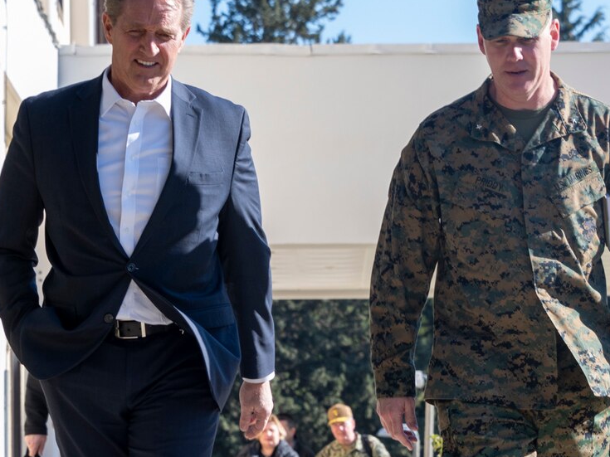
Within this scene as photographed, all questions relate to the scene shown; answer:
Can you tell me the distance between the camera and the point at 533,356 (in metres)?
5.09

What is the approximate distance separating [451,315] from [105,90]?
44.5 inches

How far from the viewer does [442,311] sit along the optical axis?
5.27 m

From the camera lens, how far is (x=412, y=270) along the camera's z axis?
5.31 m

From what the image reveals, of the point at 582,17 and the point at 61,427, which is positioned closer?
the point at 61,427

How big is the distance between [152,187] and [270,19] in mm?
57744

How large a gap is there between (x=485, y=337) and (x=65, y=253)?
116 centimetres

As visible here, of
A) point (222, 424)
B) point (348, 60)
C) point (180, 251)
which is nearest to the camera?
point (180, 251)

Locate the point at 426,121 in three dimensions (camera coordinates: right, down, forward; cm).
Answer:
(34, -30, 530)

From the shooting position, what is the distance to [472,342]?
515cm

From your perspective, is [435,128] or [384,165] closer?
[435,128]

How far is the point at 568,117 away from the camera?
17.3 feet

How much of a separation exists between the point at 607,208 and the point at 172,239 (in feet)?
4.24

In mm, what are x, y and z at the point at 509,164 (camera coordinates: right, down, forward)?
(564, -176, 5225)

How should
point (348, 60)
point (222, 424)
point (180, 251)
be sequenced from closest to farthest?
point (180, 251)
point (348, 60)
point (222, 424)

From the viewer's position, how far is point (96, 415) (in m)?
4.84

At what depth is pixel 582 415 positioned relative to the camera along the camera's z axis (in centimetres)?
514

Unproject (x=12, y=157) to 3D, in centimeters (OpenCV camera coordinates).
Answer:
(-78, -19, 502)

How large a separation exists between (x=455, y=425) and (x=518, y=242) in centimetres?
53

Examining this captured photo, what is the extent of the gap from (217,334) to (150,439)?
13.0 inches

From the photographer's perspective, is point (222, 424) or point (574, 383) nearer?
point (574, 383)

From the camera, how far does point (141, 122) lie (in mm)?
4957

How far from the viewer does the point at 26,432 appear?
5.79 metres
